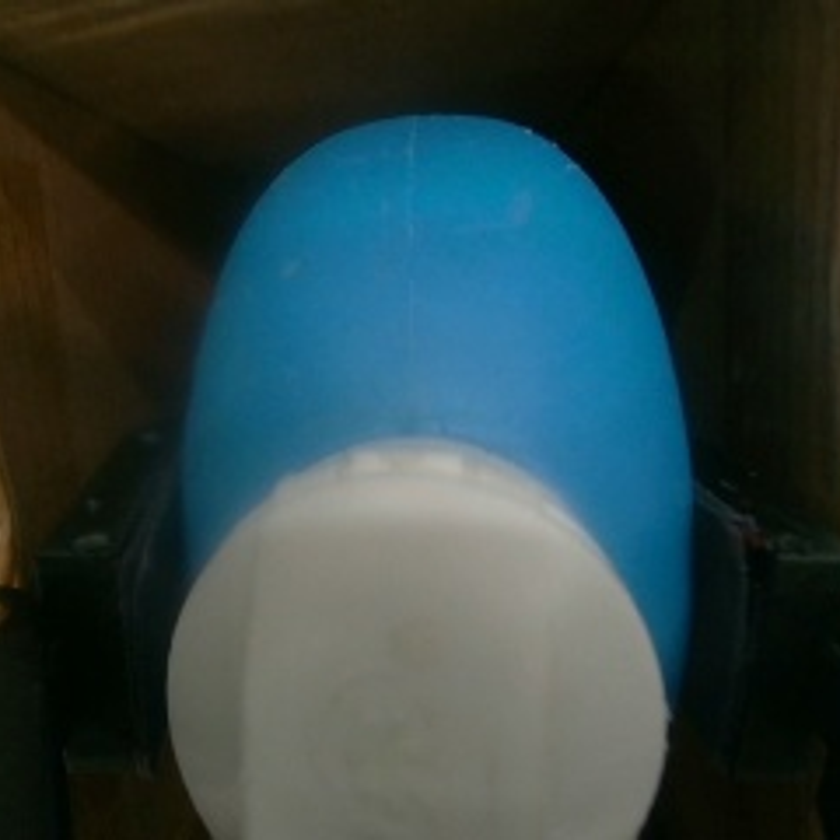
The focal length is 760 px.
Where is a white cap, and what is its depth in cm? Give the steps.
Pixel: (418, 677)
Opposite edges: (176, 640), (649, 640)
Size in the image = 649 − 176 = 473 px
True size ≈ 3.7 cm
Depth = focal length × true size / size in the image = 760 × 3.7 / 473 = 5.9 cm
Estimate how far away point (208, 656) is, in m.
0.061
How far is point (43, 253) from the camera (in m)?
0.088
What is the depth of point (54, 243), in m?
0.090
